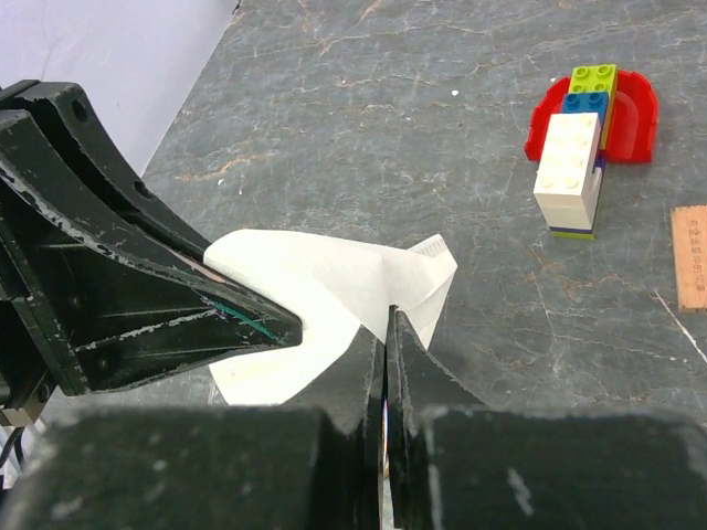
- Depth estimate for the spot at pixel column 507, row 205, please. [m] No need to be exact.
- about 0.41 m
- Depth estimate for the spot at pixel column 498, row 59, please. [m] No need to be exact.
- about 0.47 m
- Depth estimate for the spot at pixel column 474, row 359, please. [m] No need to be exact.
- about 0.38 m
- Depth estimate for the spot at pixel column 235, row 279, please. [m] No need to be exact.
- about 0.19 m
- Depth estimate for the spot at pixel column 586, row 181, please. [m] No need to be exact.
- about 0.31 m
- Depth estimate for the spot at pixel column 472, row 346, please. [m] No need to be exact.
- about 0.38 m
